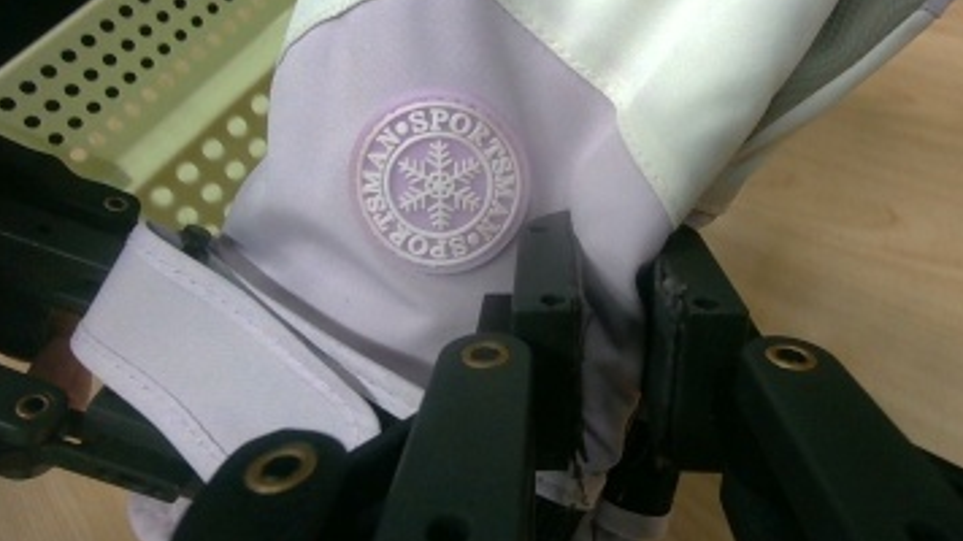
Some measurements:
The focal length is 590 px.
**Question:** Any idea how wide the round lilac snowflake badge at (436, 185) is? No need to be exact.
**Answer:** 3 cm

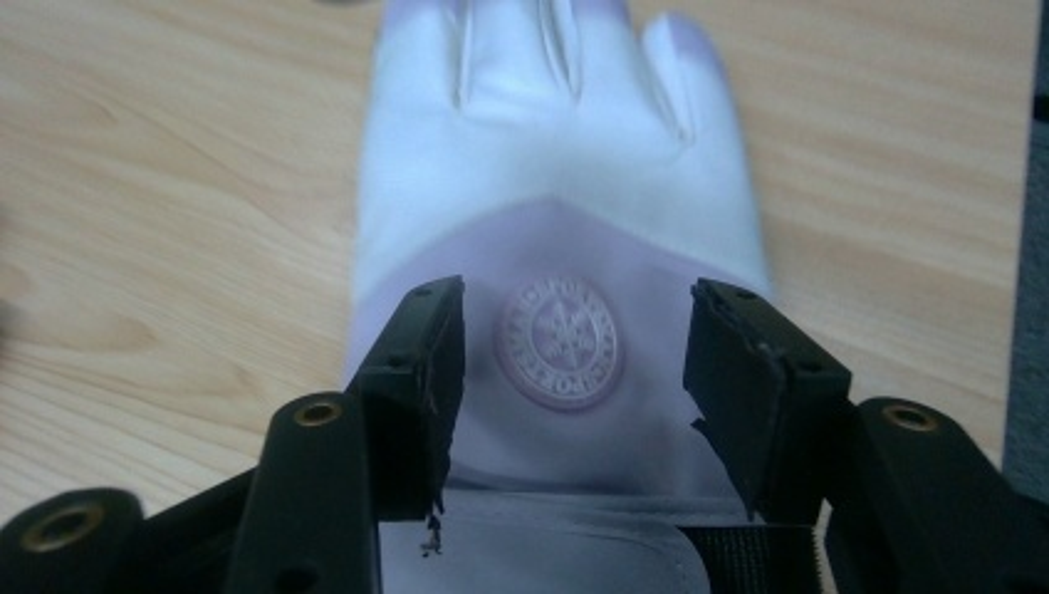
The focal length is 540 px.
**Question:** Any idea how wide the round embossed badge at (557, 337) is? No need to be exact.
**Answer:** 2 cm

